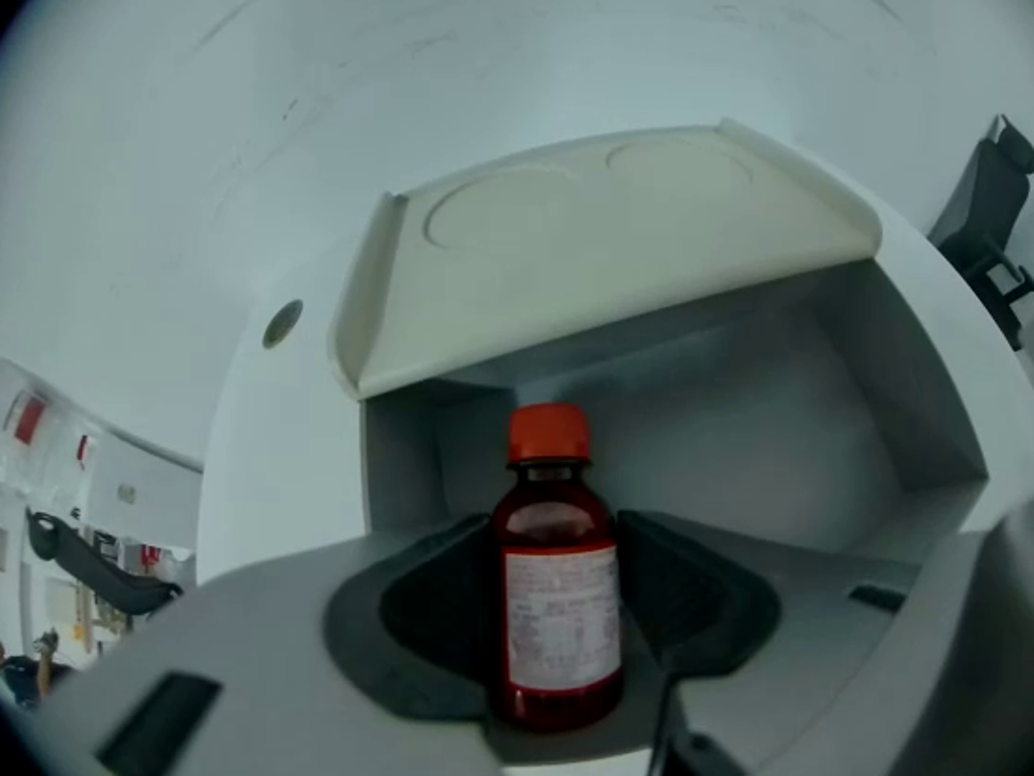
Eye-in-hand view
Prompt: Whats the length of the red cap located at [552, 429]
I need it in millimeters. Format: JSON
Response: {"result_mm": 28}

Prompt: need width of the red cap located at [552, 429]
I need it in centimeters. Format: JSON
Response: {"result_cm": 1.8}

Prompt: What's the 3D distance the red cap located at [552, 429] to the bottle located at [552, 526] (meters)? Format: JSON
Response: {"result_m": 0.032}

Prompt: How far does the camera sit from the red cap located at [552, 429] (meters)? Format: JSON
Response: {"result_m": 0.095}

